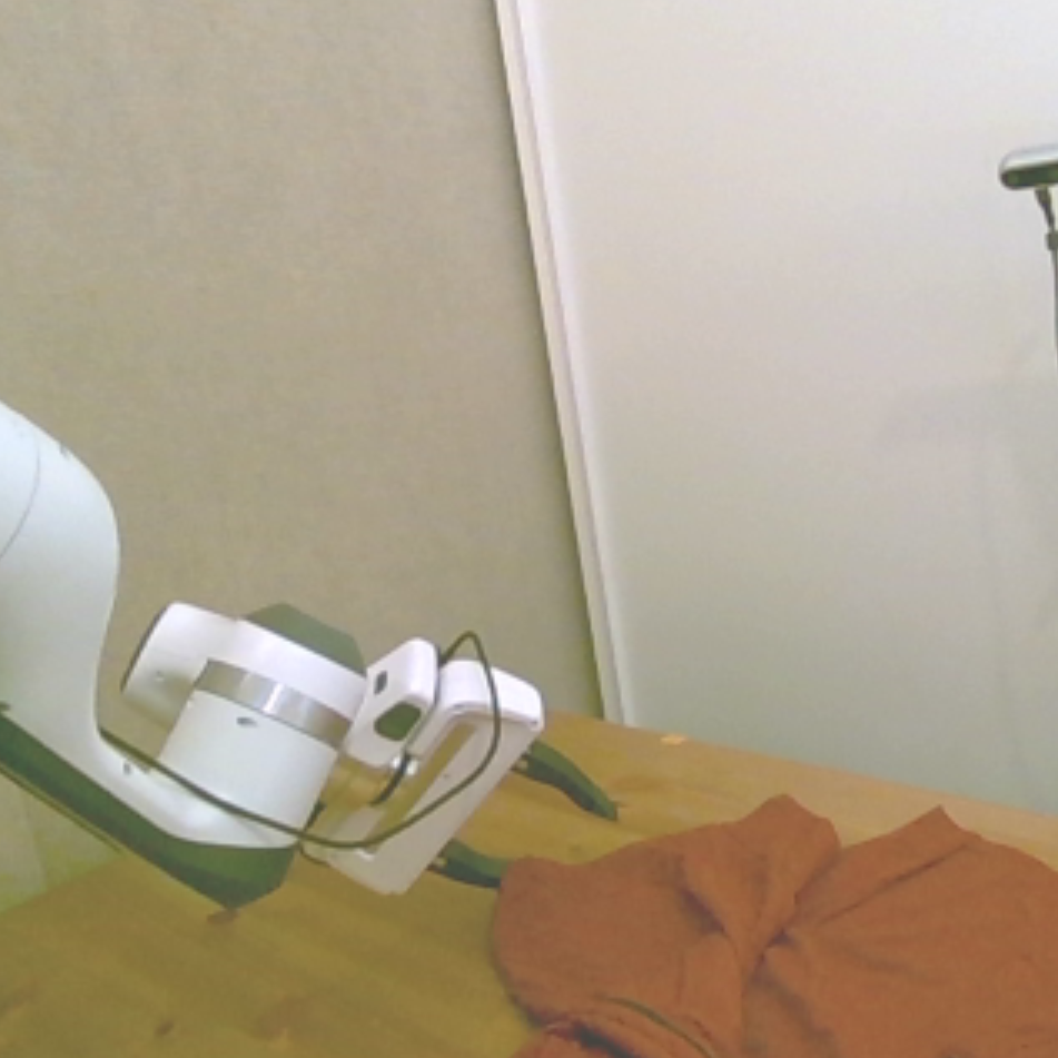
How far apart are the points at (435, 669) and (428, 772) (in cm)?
8.3
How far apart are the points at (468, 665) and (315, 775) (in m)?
0.156
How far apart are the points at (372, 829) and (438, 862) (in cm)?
6.1
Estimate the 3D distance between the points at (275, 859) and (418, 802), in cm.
17.5
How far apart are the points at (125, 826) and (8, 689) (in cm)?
11.4
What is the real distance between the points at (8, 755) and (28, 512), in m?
0.130
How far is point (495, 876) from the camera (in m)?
0.977
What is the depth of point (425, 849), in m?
0.946
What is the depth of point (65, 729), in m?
0.635
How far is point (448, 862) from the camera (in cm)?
96.5
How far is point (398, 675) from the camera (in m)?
0.885
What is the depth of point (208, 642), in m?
0.797
